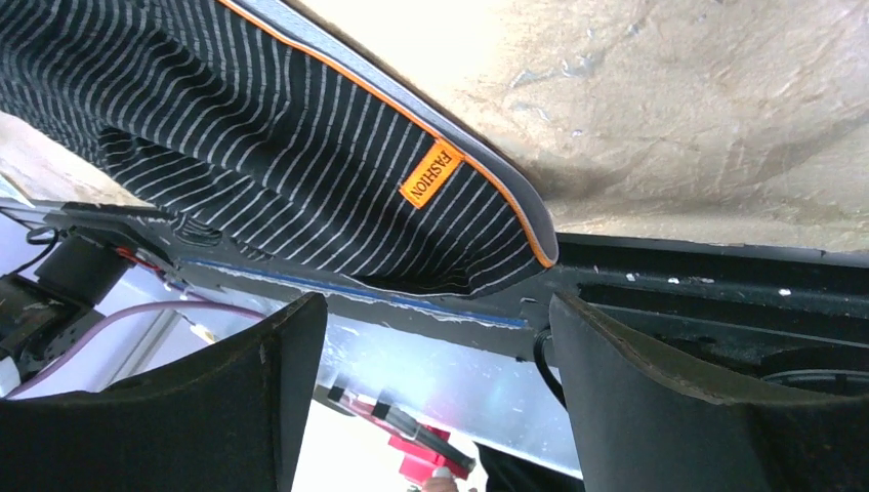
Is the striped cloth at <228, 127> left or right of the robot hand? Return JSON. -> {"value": "left"}
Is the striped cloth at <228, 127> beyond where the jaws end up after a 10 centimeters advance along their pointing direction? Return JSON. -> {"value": false}
